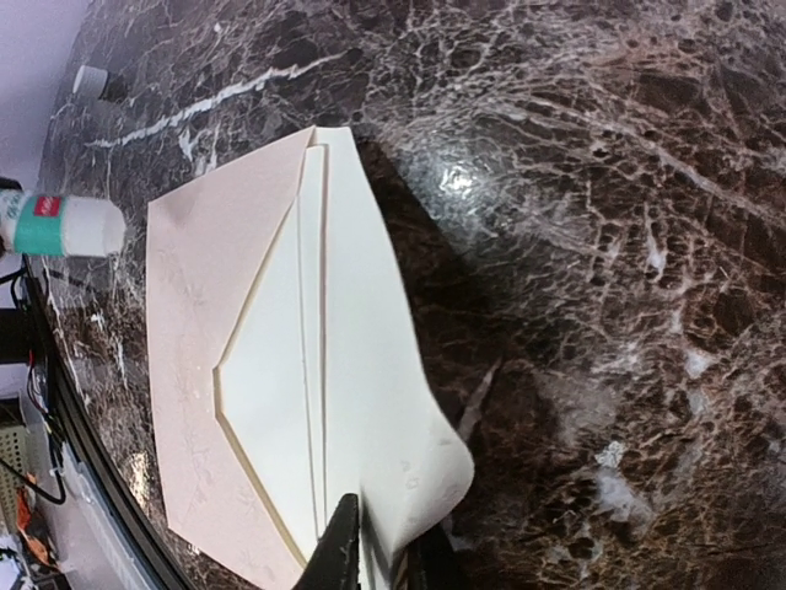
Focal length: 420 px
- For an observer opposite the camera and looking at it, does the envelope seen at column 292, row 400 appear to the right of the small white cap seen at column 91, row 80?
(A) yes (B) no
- B
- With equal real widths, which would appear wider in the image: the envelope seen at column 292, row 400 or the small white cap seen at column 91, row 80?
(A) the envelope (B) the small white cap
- A
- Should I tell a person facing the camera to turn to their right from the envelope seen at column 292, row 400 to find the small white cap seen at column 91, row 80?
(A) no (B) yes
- B
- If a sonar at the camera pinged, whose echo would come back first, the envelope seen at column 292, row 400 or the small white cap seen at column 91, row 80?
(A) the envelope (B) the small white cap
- A
